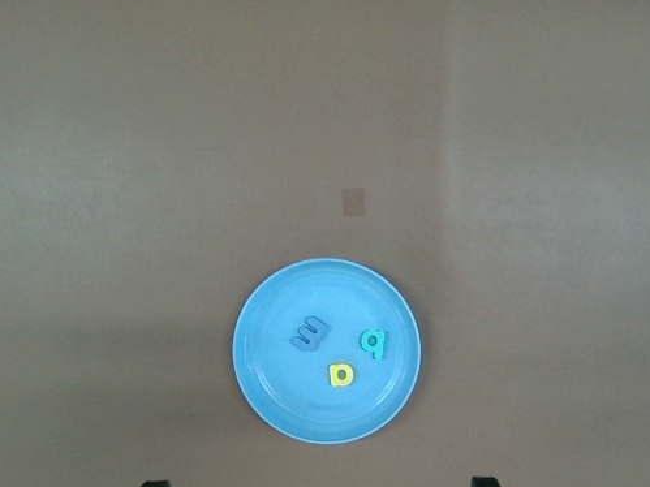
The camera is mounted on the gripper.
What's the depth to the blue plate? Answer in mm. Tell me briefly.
Depth: 549 mm.
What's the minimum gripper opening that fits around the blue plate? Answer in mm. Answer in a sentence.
It measures about 198 mm.
